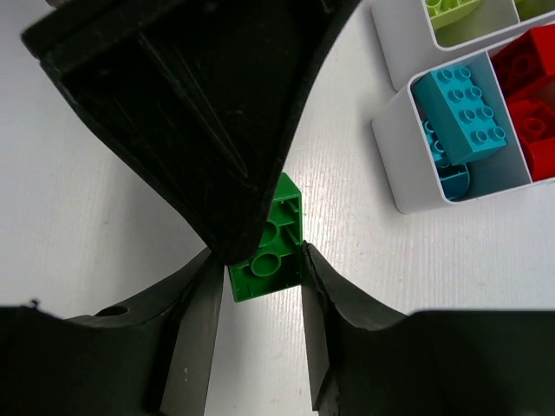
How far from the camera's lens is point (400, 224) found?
0.30m

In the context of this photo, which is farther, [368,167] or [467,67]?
[368,167]

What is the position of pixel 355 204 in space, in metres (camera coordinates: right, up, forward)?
(0.067, 0.007, 0.293)

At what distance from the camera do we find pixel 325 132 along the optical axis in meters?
0.30

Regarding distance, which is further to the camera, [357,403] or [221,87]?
[221,87]

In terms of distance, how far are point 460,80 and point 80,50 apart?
235 millimetres

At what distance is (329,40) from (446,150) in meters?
0.18

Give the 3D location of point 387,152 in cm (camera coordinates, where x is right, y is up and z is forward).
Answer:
(9.2, 5.1, 28.6)

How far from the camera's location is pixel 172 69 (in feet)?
0.27

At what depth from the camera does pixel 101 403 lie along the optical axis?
1.94 inches

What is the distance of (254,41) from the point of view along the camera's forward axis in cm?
8.4

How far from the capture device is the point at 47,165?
0.27 meters

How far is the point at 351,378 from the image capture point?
0.06 metres

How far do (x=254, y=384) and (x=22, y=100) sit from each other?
0.29m

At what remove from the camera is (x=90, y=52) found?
0.239 ft

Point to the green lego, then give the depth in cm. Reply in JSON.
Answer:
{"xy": [270, 261], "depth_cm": 14.2}

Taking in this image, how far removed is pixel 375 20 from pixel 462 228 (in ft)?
0.68

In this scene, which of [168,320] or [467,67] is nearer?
[168,320]
